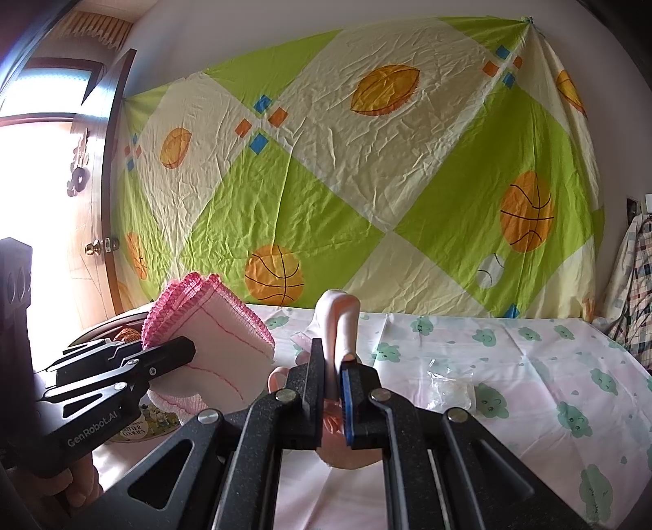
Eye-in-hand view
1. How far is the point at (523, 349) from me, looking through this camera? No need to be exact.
0.30 m
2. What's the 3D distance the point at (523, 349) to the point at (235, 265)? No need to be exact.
0.61 m
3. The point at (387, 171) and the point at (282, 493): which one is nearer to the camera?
the point at (282, 493)
